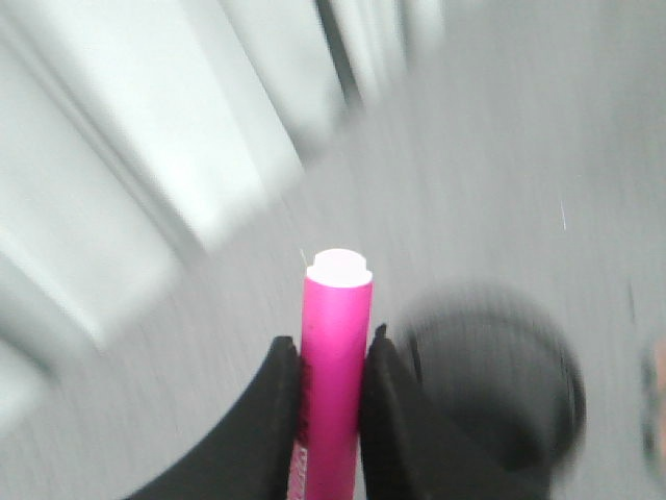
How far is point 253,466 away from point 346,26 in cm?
50.3

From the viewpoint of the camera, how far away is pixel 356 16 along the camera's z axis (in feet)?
1.67

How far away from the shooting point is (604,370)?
1.108ft

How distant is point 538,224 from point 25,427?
0.42 m

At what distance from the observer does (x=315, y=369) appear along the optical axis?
0.325ft

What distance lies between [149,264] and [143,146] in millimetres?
102

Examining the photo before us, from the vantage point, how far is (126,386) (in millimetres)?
384

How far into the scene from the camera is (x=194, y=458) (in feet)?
0.22

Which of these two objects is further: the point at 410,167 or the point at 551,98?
the point at 551,98

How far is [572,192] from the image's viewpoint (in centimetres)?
44.9

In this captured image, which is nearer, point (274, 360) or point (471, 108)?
point (274, 360)

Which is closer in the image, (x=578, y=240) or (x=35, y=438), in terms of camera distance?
(x=35, y=438)

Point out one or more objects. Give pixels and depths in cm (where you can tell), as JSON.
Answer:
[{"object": "black wire-mesh cylindrical bin", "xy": [497, 392]}, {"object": "slim bright pink pen", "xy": [335, 365], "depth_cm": 9.8}]

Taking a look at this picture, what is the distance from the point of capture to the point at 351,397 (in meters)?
0.10

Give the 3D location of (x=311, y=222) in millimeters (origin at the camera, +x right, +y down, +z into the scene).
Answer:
(-20, -6, 473)

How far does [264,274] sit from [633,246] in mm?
294

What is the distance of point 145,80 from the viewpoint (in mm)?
354

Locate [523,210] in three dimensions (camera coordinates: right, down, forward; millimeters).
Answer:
(164, -16, 444)
